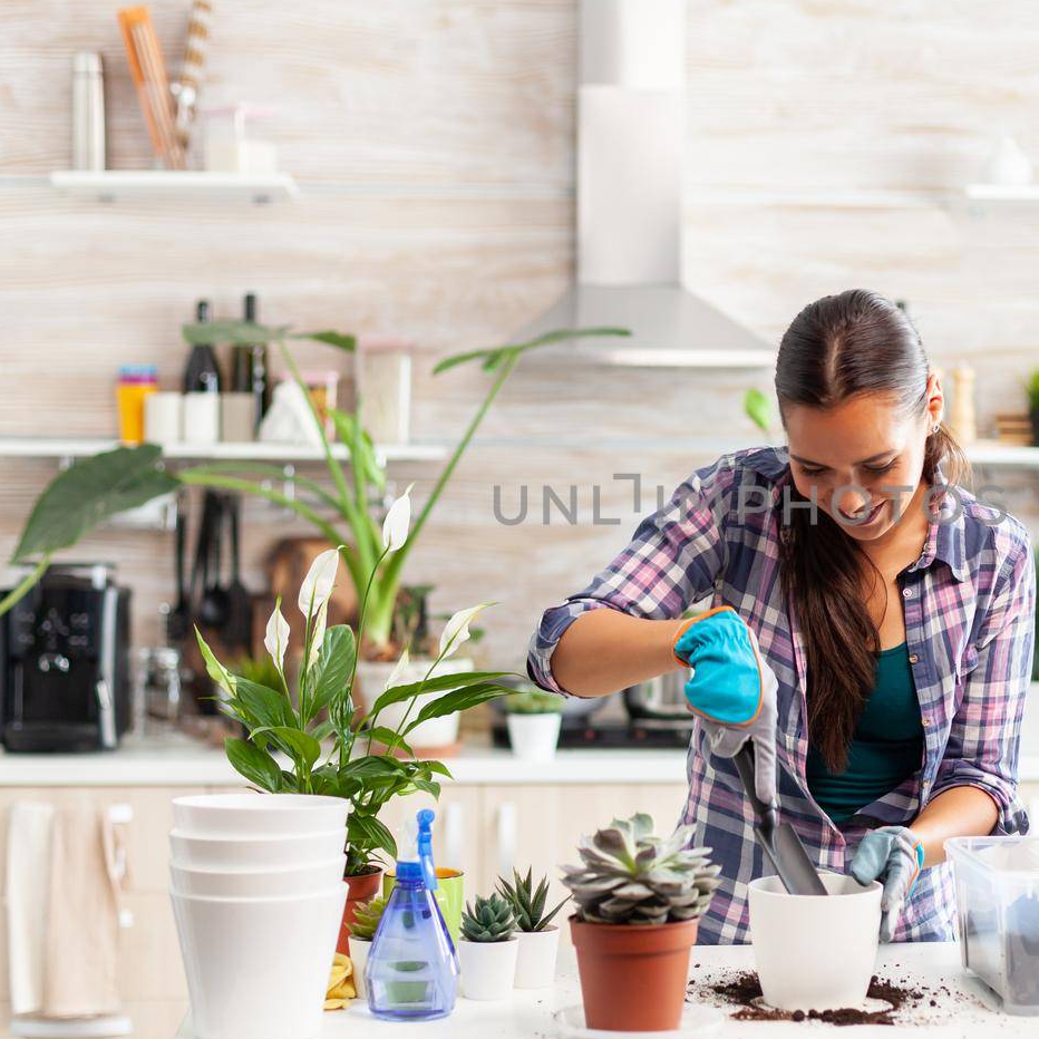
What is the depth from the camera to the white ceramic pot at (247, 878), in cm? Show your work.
Edges: (170, 883), (342, 876)
Real size parallel to the image plane ≈ 14.2 cm
Size in the image = √((342 − 170)² + (883 − 876)²) = 172 px
Focal length ≈ 1530 px
Distance = focal length × real size ÷ size in the image = 1530 × 14.2 ÷ 172 = 126.3 cm
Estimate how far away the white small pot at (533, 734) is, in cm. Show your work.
Edges: (507, 729), (560, 729)
Real size parallel to the image plane ≈ 10.5 cm
Size in the image = 560 − 507 = 53 px
Distance = focal length × real size ÷ size in the image = 1530 × 10.5 ÷ 53 = 303.1 cm
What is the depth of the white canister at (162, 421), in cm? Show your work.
Edges: (163, 391), (163, 446)
Real size parallel to the image plane ≈ 11.6 cm
Size in the image = 446 − 391 = 55 px
Distance = focal length × real size ÷ size in the image = 1530 × 11.6 ÷ 55 = 322.7 cm
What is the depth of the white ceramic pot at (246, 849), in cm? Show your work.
Edges: (170, 851), (344, 853)
Real size parallel to the image plane ≈ 14.4 cm
Size in the image = √((344 − 170)² + (853 − 851)²) = 174 px
Distance = focal length × real size ÷ size in the image = 1530 × 14.4 ÷ 174 = 126.6 cm
